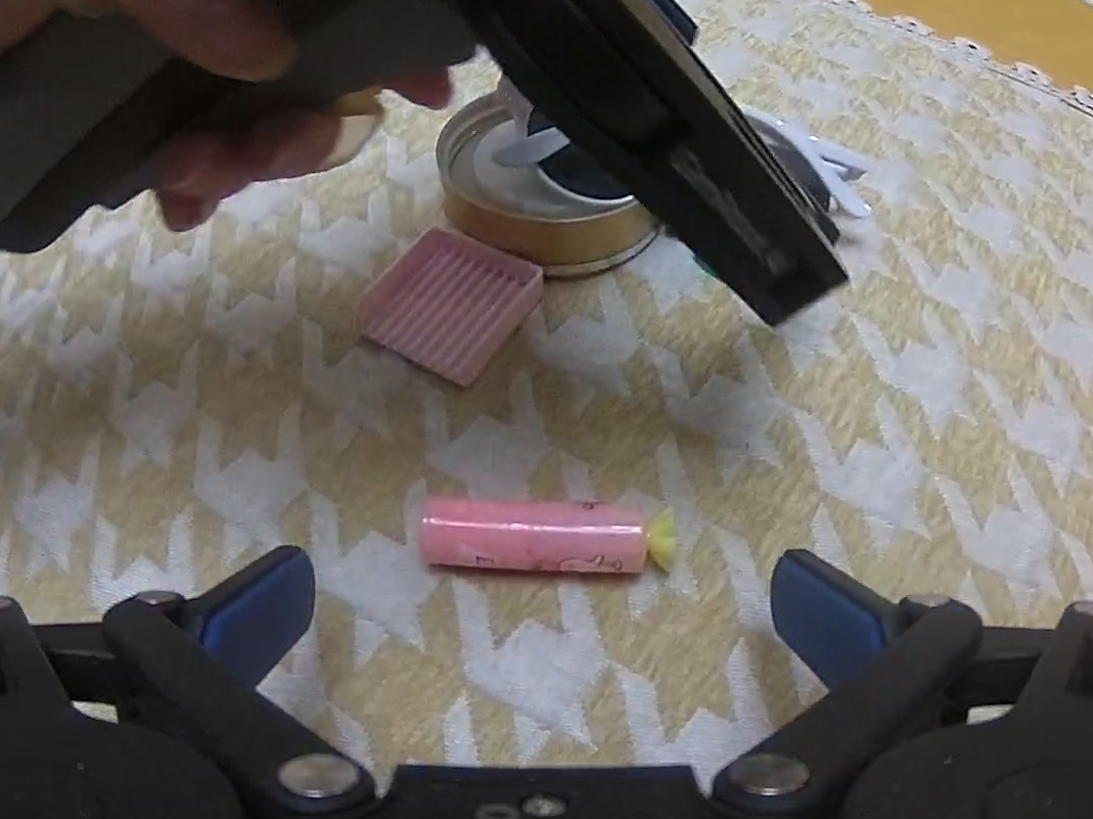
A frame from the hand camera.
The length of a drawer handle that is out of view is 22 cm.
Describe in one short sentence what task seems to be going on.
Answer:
A gripper seems to be getting ready to pick up a small item from the cloth while a hand holds a dark device above it.
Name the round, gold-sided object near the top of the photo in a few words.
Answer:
An open metal tin
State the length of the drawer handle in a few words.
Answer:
22 cm
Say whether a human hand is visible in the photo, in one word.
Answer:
Yes
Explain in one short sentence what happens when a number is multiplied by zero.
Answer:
Any number multiplied by zero gives zero.
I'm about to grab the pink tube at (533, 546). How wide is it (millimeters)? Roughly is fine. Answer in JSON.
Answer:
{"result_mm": 17}
